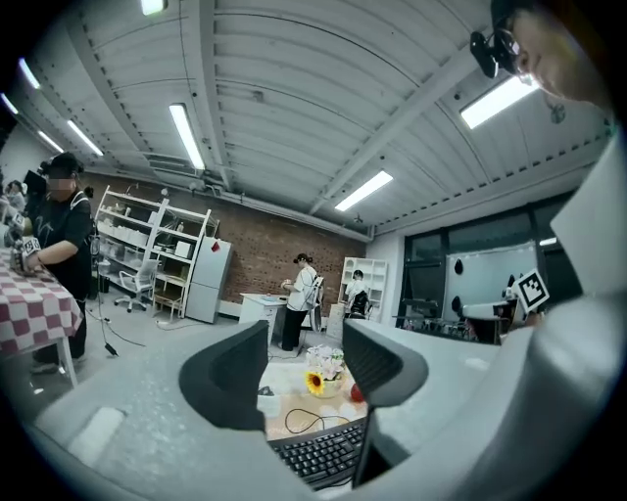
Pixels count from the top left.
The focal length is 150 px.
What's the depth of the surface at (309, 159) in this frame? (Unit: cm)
~206.4 cm
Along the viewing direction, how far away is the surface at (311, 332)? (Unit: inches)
~125.5 in
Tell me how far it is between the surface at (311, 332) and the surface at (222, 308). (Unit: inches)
~80.4 in
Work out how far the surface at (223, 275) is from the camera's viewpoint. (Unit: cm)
~246.2 cm
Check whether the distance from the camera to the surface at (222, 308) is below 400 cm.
Yep
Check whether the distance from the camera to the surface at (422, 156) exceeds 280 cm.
Nope
